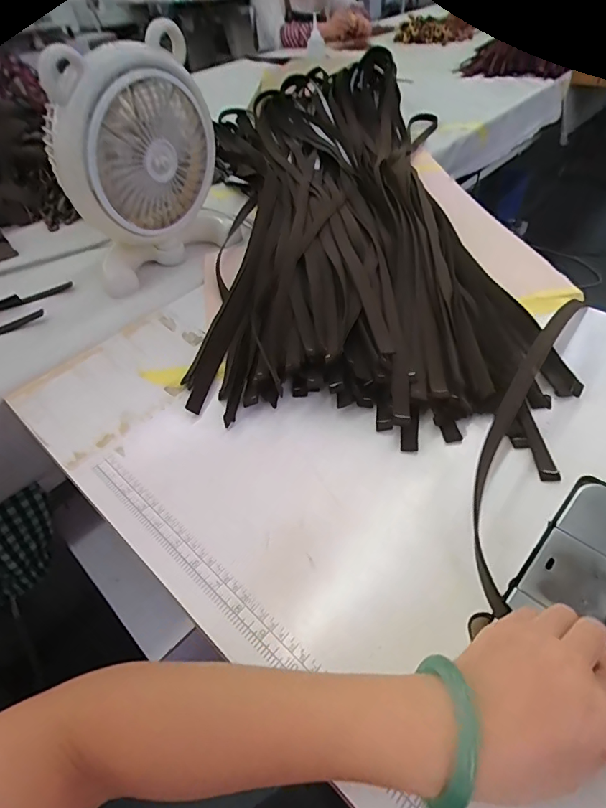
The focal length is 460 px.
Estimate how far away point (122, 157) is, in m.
0.565
